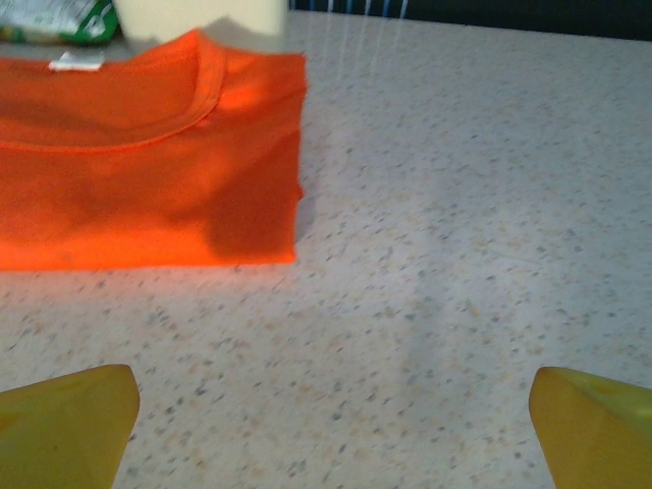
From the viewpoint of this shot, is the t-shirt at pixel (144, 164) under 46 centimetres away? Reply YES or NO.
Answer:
YES.
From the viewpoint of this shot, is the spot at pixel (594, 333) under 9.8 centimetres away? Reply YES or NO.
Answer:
NO.
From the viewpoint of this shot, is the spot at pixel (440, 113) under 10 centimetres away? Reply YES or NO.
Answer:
NO.
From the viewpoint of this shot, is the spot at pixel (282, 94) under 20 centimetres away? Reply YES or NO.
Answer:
NO.
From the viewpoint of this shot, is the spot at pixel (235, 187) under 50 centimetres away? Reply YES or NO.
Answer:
YES.
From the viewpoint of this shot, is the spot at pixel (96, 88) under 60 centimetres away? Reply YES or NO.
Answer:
YES.
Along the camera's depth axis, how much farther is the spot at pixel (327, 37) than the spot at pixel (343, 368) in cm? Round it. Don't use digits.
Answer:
Eighteen centimetres.
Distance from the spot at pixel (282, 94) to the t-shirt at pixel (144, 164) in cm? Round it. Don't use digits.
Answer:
Nine centimetres.
